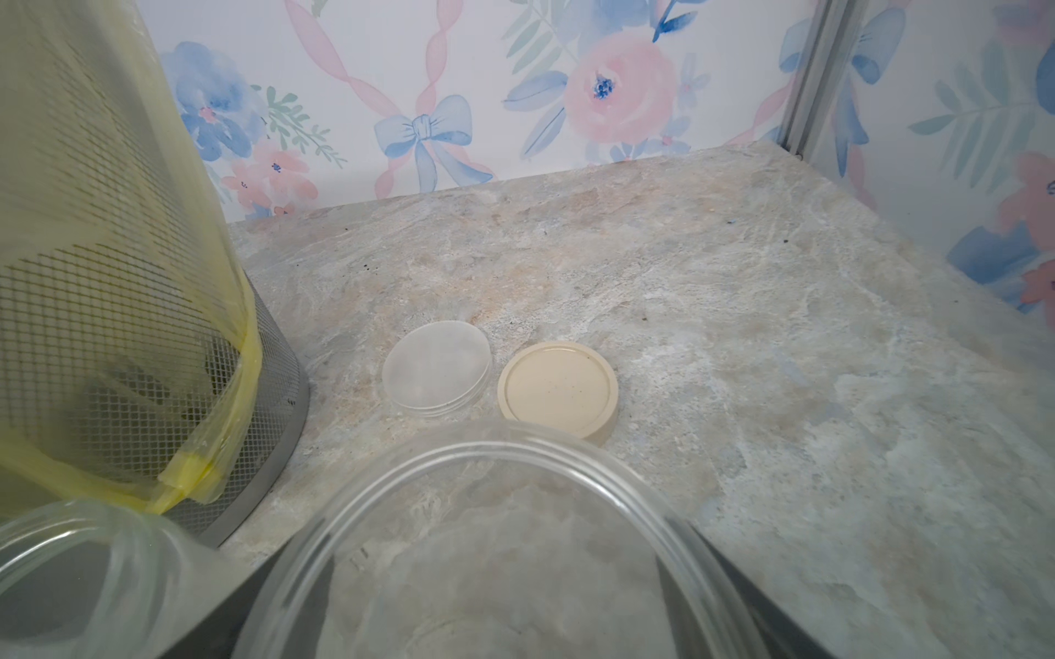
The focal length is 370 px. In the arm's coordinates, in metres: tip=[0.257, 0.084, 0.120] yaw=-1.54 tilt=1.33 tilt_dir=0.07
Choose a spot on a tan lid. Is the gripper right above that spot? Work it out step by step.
Tan lid: pixel (557, 389)
Going straight down, the gripper lands at: (546, 646)
Error right in the image ≈ 0.019 m
Error up in the image ≈ 0.124 m
Image right, in the arm's axes = (cos(yaw), sin(yaw)) = (cos(-1.54), sin(-1.54)) = (0.031, -1.000)
Image up, in the arm's axes = (-sin(yaw), cos(yaw)) = (1.000, 0.031)
Move = error right × image right + error up × image up = 0.019 × (0.031, -1.000) + 0.124 × (1.000, 0.031) = (0.125, -0.015) m
New position = tip + move = (0.257, 0.084) + (0.125, -0.015) = (0.382, 0.069) m
Length of the move = √(0.125² + (-0.015)²) = 0.126 m
Lined up (within 0.02 m)? 0.126 ≥ 0.02, so no
